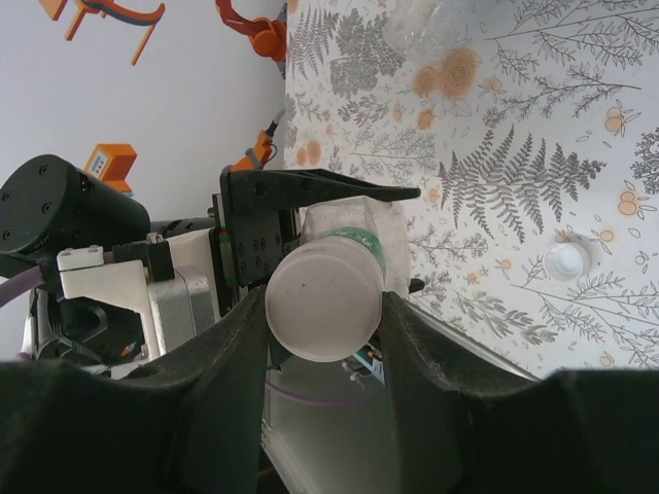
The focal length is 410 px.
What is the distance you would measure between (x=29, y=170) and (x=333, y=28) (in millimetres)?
450

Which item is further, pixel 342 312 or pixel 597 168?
pixel 597 168

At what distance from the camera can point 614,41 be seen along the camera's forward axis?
277 mm

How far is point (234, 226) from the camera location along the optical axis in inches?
8.29

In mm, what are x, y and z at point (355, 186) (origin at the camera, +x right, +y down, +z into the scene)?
(14, -34, 237)

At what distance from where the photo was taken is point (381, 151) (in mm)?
497

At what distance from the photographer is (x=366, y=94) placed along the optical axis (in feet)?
1.665

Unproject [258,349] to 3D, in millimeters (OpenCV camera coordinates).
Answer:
(-22, 32, 125)

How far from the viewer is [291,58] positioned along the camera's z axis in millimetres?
653

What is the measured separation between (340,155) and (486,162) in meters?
0.242

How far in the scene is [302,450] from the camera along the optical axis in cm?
80.4

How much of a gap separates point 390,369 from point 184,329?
8.6cm

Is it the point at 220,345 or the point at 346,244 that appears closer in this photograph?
the point at 220,345

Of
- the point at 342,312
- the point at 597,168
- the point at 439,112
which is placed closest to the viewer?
the point at 342,312

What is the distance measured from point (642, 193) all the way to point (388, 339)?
0.248 metres

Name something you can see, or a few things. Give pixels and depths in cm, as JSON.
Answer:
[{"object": "loose white cap", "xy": [568, 259], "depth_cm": 32.1}]

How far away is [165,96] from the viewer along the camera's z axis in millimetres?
647

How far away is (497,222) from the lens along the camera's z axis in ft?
1.220
